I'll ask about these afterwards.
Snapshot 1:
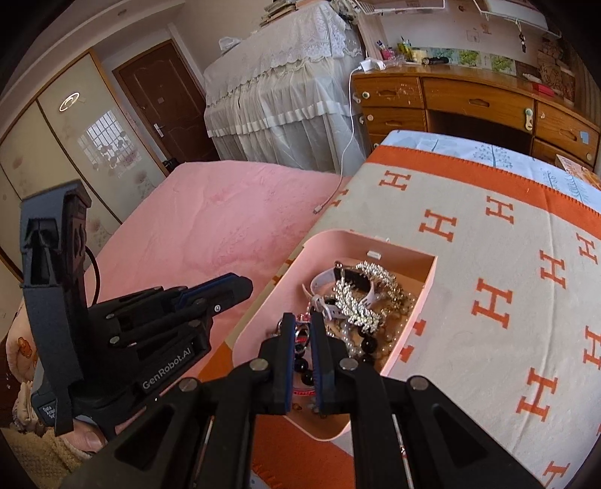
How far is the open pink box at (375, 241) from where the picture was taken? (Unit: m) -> 0.215
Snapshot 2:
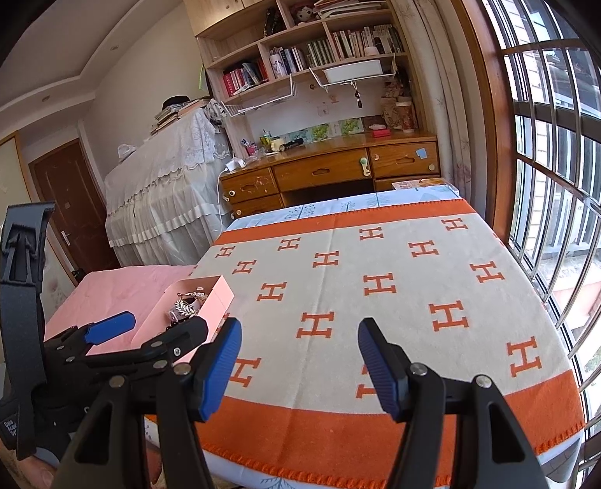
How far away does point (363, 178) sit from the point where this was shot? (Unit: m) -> 1.099
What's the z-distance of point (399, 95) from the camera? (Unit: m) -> 1.155
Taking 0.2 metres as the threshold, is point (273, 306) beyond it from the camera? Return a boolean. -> true
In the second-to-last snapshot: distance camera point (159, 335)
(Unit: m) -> 0.100
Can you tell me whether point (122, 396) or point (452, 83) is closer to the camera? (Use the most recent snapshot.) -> point (122, 396)
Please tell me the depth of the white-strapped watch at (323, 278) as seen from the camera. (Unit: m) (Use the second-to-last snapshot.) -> 0.246
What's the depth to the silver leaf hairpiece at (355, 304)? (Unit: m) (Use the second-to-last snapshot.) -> 0.189
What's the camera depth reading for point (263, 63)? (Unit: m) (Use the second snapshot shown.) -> 1.179
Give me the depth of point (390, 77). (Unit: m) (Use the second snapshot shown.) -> 1.122
